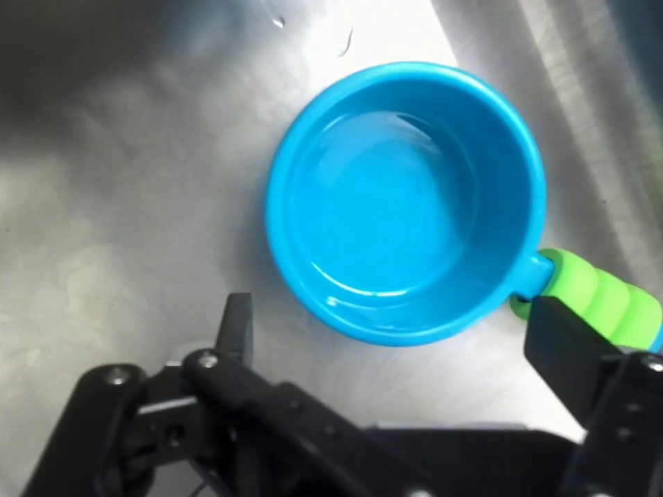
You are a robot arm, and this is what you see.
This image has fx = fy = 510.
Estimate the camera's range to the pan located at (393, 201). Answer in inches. Somewhere near 9.7 inches.
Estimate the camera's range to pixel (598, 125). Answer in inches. Somewhere near 10.0 inches.
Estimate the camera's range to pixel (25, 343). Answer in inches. Somewhere near 9.0 inches.
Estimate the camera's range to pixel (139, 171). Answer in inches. Somewhere near 8.9 inches.
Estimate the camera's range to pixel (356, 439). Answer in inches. Somewhere near 3.3 inches.
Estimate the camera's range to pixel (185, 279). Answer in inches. Somewhere near 9.4 inches.
